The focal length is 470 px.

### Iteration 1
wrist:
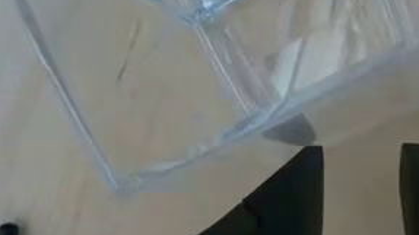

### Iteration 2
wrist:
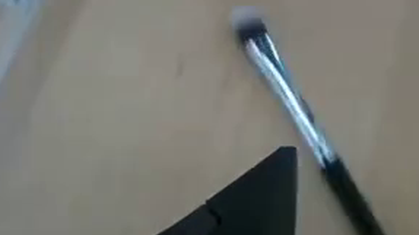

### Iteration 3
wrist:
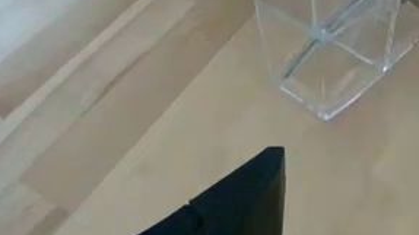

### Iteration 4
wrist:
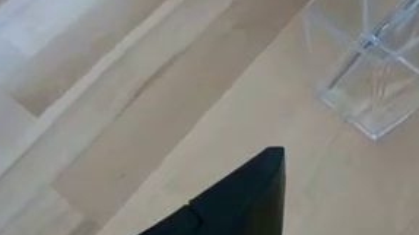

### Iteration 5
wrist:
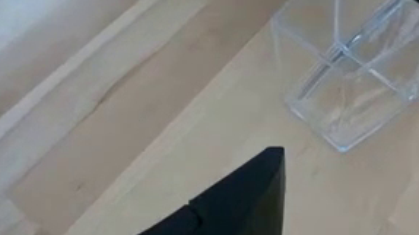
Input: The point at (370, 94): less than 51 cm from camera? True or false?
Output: True
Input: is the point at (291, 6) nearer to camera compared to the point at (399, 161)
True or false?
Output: False
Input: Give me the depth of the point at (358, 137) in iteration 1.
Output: 13.7 cm
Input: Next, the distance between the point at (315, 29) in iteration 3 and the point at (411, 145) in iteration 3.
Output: 11.9 cm
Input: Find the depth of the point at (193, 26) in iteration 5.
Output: 34.8 cm
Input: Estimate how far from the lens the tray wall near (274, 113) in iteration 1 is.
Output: 14.9 cm
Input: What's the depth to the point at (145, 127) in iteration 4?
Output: 31.9 cm
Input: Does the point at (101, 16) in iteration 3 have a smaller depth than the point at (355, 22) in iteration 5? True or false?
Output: False
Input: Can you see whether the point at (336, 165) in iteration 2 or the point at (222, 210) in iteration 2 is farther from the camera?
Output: The point at (336, 165) in iteration 2
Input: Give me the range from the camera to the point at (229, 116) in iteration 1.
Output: 15.4 cm
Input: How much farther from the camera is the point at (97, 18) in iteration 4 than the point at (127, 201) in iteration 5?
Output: 9.7 cm
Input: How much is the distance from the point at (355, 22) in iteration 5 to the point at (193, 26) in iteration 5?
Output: 11.7 cm
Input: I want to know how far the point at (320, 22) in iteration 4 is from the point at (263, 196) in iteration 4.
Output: 27.0 cm
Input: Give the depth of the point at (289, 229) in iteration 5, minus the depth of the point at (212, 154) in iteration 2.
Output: 12.0 cm
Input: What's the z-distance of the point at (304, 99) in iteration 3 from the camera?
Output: 31.7 cm
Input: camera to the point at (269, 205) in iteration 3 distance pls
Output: 8.7 cm
